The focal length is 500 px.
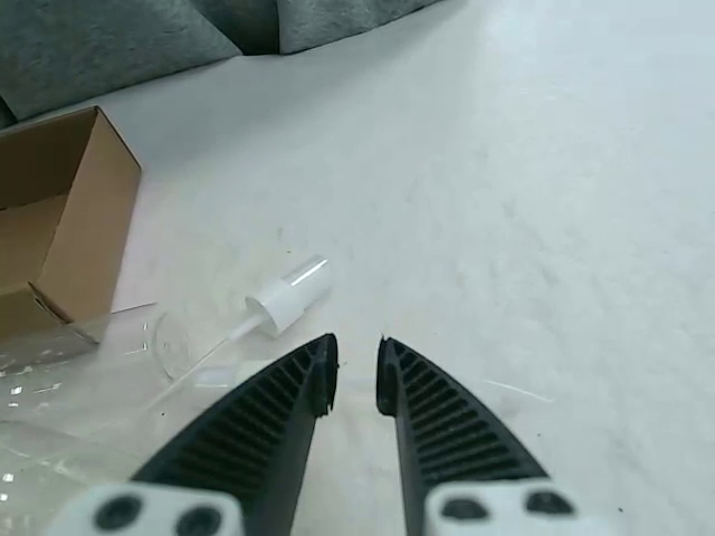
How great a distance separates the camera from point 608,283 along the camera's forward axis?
0.226 meters

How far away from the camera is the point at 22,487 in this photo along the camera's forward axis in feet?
0.708

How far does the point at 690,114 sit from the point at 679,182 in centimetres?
5.8

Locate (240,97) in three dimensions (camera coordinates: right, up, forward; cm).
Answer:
(-10.1, 13.4, 39.7)

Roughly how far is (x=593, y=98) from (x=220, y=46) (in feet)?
0.944

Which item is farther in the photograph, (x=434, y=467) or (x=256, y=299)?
(x=256, y=299)

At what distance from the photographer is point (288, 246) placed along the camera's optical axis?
282 mm

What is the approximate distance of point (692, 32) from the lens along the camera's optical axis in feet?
1.098

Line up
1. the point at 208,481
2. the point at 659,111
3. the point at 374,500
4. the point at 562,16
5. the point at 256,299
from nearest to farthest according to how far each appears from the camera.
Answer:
the point at 208,481, the point at 374,500, the point at 256,299, the point at 659,111, the point at 562,16

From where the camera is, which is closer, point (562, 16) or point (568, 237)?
point (568, 237)

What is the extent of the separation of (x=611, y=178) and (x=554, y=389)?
12.8 cm

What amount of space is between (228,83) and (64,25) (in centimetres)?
12.2

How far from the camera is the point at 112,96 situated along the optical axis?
1.438 feet

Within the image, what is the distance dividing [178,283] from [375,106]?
0.179 m

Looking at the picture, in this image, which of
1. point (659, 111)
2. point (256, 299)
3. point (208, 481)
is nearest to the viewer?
point (208, 481)

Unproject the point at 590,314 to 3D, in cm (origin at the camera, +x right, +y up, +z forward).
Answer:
(9.5, -2.0, 21.7)

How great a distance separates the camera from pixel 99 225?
28.4cm

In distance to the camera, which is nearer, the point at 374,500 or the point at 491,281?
the point at 374,500

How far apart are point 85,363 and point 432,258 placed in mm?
181

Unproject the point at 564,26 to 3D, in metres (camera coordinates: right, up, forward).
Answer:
(0.144, 0.178, 0.372)

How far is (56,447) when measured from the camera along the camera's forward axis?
8.89 inches

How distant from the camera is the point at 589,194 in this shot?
261mm

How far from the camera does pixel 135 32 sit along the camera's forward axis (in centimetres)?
38.6
